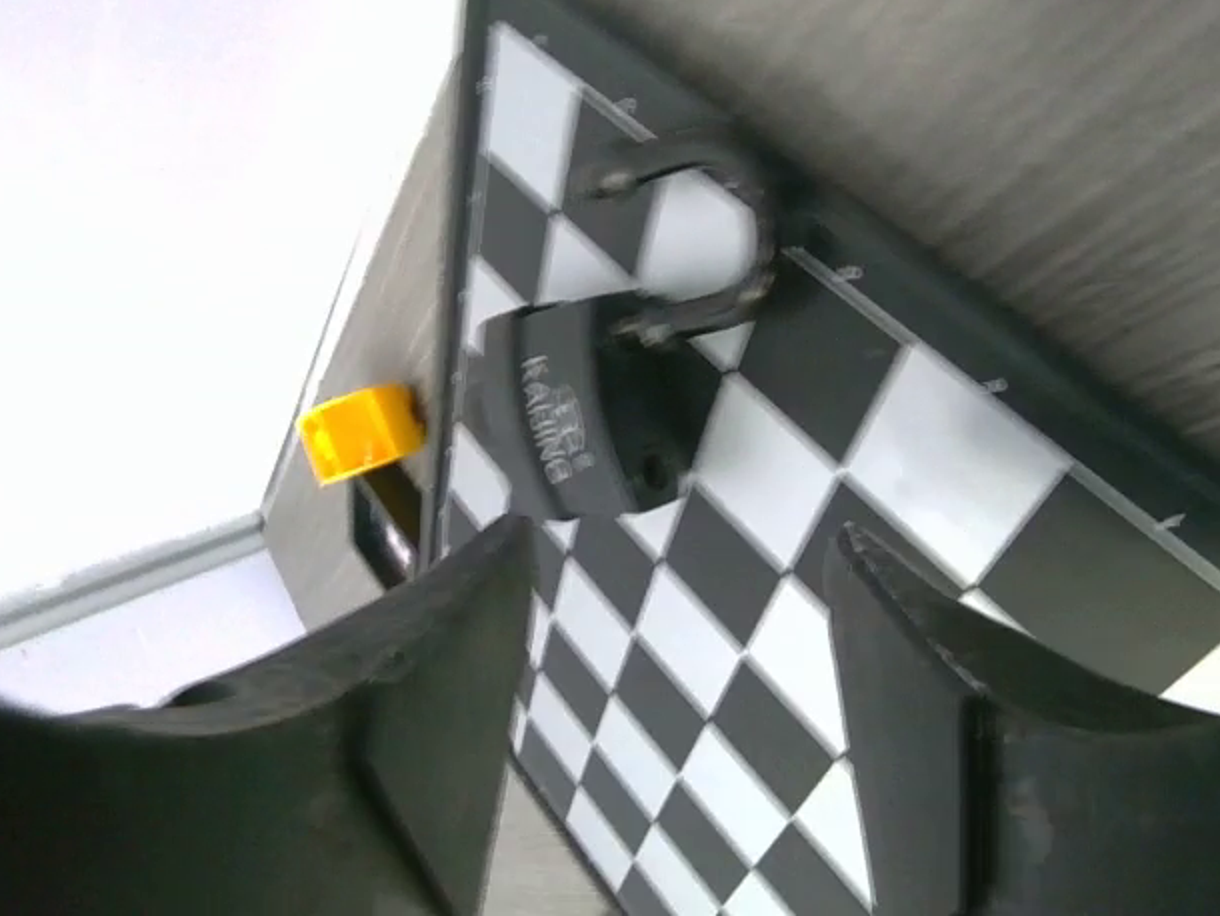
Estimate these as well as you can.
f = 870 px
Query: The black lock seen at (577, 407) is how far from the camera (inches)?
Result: That's 8.2 inches.
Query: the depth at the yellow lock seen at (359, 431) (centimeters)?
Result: 36.7 centimeters.
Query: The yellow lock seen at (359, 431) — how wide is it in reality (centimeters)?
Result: Best guess: 3.2 centimeters.
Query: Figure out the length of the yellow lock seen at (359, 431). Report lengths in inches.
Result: My estimate is 2.1 inches.
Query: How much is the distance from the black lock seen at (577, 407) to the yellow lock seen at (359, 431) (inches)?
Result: It comes to 7.7 inches.
